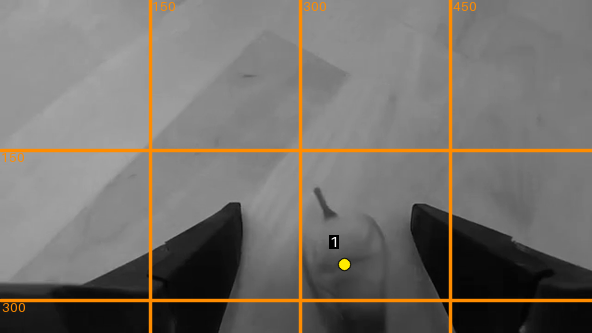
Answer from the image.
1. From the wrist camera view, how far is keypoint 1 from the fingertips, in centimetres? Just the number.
1.7
